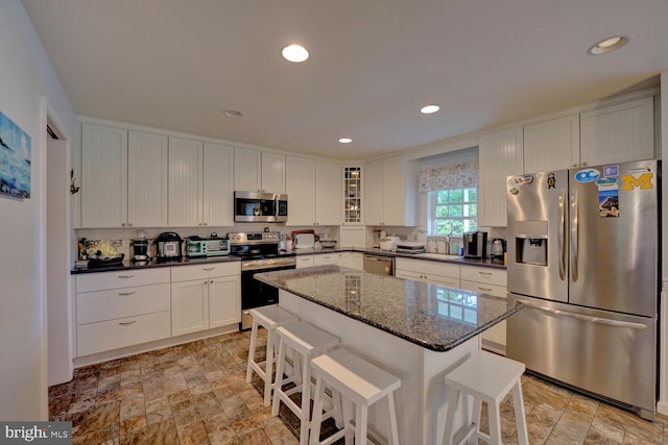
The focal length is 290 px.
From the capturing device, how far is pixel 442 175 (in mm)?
4184

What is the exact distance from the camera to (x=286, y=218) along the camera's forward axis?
4.24 metres

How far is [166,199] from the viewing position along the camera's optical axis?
133 inches

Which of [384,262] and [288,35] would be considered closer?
[288,35]

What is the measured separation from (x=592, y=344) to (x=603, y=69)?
199cm

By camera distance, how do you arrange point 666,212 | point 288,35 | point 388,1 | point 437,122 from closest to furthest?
point 388,1, point 288,35, point 666,212, point 437,122

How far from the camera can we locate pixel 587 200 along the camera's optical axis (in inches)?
88.0

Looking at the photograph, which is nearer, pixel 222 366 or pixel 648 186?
pixel 648 186

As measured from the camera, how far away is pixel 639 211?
202 cm

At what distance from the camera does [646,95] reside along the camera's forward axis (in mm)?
2295

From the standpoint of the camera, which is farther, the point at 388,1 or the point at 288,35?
the point at 288,35

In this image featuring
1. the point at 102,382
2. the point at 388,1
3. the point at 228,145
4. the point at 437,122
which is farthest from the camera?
the point at 228,145

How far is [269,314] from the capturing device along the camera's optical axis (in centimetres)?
233

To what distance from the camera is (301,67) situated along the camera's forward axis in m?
1.97

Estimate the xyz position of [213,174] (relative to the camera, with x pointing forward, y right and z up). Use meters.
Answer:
(3.68, -1.52, 0.61)

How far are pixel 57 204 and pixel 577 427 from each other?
4.17m

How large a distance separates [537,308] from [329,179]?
3.25 meters

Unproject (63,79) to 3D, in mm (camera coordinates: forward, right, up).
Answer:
(2150, -1999, 1055)

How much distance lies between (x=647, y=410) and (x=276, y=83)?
3458mm

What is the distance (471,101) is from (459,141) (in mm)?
1171

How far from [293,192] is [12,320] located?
10.9 ft

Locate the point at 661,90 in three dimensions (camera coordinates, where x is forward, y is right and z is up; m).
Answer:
(2.02, 2.27, 0.92)

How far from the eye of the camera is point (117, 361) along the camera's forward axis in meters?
2.81
